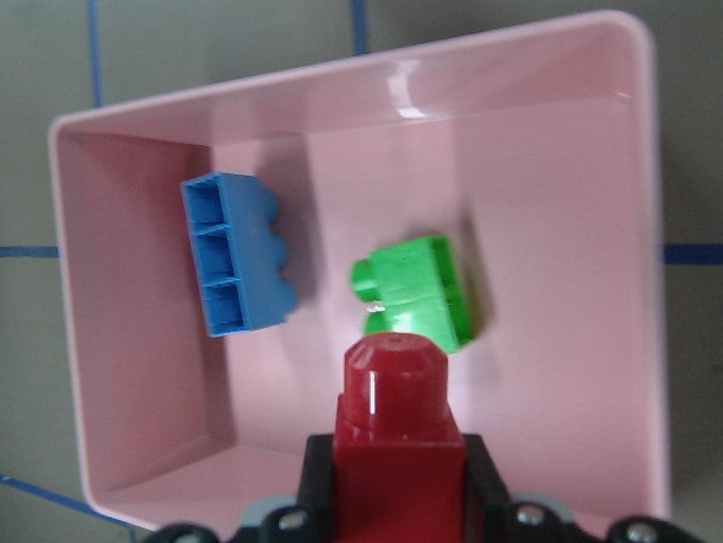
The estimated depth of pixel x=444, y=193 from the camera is 0.332 m.
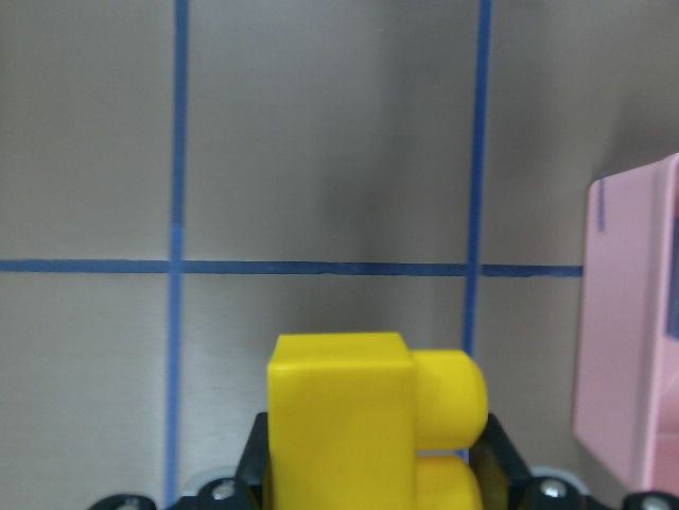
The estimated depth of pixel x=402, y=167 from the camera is 0.399 m.
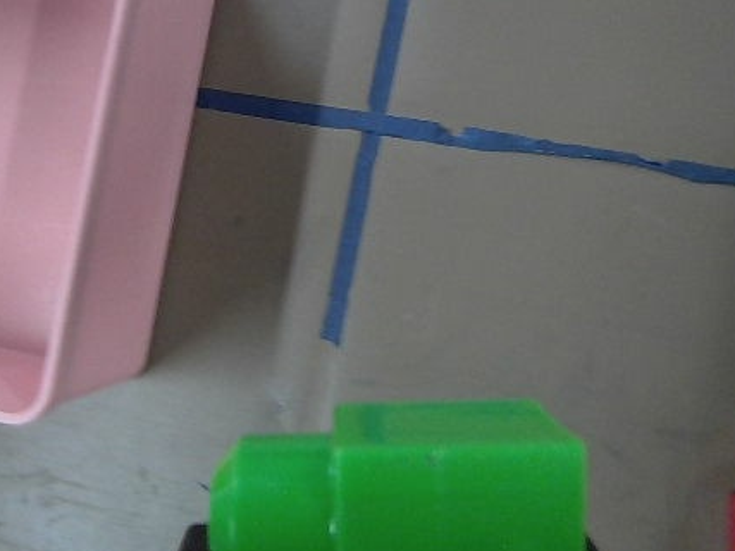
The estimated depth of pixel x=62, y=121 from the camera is 0.395 m.
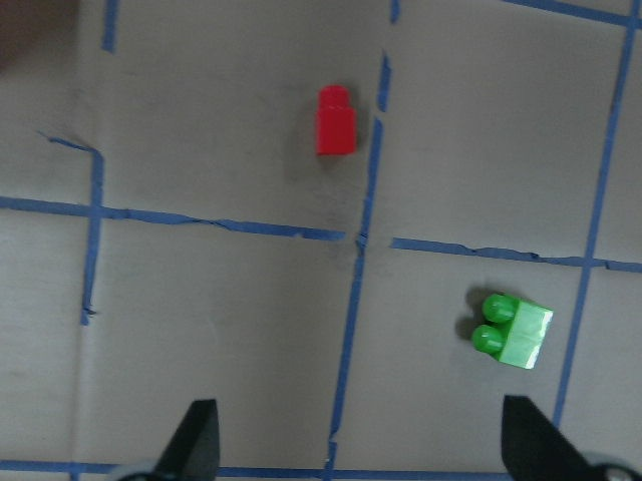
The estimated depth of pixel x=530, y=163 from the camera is 0.455 m.
